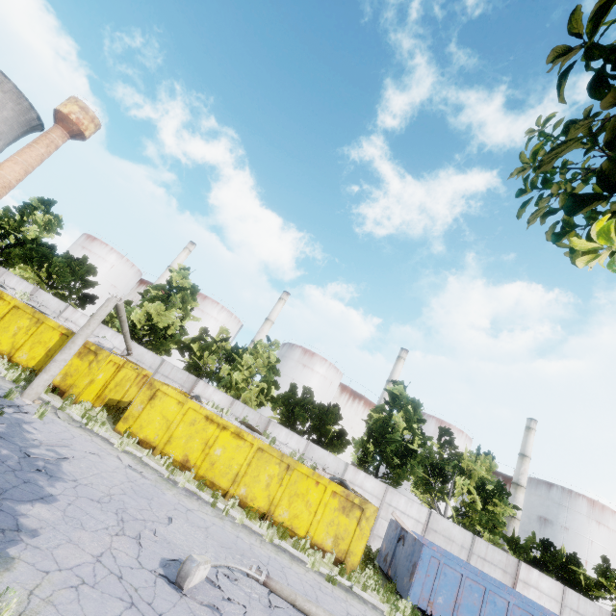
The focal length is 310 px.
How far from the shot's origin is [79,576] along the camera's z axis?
4.91m

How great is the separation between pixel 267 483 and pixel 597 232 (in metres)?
14.4

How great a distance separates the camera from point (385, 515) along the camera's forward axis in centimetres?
1933

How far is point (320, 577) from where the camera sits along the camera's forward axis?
33.8ft

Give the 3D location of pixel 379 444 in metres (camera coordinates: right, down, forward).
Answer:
(5.33, 10.13, 22.91)

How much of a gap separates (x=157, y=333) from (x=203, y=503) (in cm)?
1675

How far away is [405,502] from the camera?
19.7 meters

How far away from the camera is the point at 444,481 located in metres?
23.6

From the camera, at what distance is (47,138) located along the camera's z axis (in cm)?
6631

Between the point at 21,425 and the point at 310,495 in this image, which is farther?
the point at 310,495

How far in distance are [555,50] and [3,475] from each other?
32.9 feet

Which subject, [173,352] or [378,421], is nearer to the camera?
[378,421]

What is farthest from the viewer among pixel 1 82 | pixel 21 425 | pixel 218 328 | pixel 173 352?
pixel 1 82

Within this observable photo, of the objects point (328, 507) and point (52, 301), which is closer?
point (328, 507)

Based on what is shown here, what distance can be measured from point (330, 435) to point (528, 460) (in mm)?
45765

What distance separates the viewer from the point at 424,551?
42.2 feet

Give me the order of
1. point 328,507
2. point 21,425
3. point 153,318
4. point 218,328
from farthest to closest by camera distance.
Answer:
point 218,328 → point 153,318 → point 328,507 → point 21,425

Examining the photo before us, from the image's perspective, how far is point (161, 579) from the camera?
588 centimetres

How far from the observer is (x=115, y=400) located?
16.9 meters

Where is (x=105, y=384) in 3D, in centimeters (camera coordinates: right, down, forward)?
(-1013, 383, 1541)

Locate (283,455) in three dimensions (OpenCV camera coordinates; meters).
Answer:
(-1.08, 6.52, 13.59)

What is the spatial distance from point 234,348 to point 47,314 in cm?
1344

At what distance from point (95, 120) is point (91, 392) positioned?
272 ft
